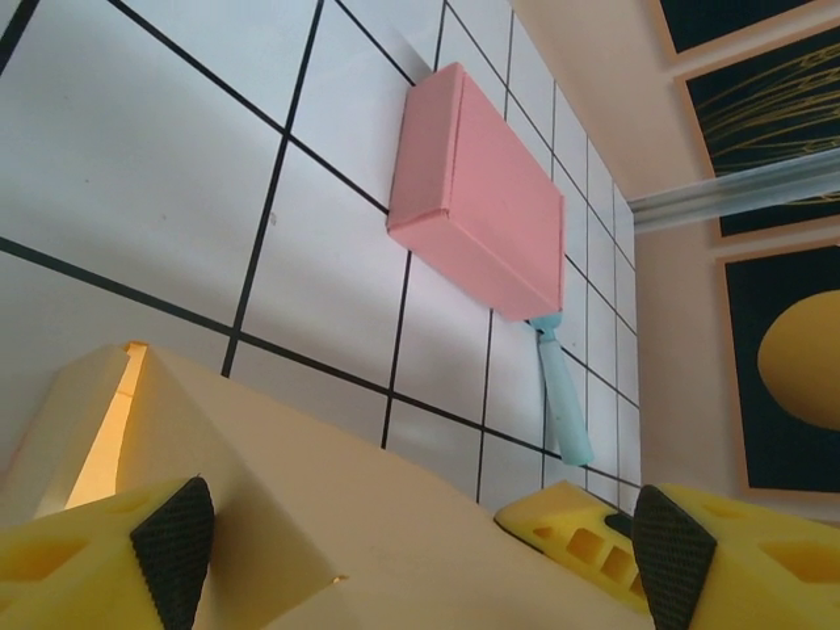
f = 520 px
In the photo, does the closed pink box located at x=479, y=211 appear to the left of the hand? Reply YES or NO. NO
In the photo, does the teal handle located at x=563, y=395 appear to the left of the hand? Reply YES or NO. NO
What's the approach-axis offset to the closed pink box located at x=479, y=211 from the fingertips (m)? 0.228 m or so.
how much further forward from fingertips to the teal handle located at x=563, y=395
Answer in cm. 28.6 cm or so.
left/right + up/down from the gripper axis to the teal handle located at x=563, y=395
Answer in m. Shift 0.117 m to the right and 0.175 m down.
